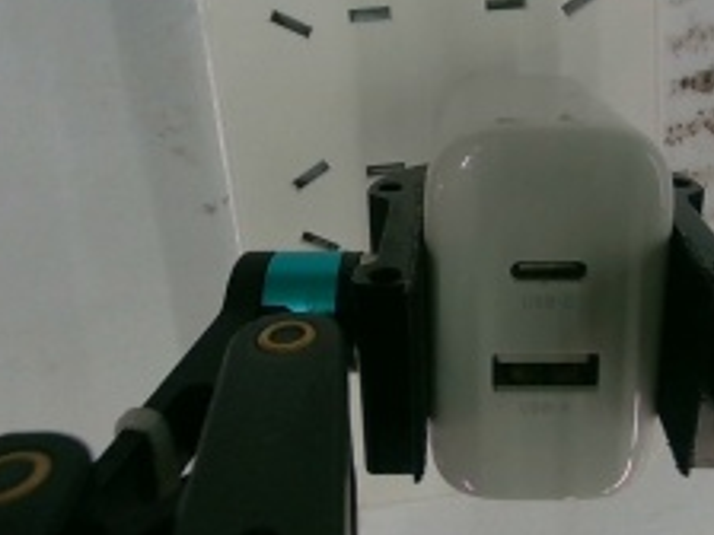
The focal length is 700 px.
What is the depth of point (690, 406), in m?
0.081
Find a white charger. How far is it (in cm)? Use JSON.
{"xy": [546, 214], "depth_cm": 8.2}
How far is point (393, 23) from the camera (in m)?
0.127
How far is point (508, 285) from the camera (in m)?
0.084
